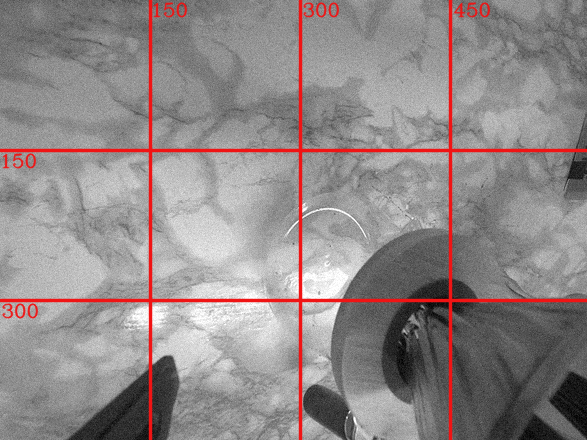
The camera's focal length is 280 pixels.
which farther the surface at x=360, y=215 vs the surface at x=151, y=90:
the surface at x=360, y=215
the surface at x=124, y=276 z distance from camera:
204 millimetres
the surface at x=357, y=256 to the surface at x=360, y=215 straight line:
35 millimetres
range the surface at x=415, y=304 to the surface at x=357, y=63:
184 millimetres
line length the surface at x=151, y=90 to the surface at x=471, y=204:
305 millimetres
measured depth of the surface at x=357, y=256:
256 millimetres
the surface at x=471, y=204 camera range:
286 millimetres
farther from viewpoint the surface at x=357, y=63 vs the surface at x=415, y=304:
the surface at x=357, y=63
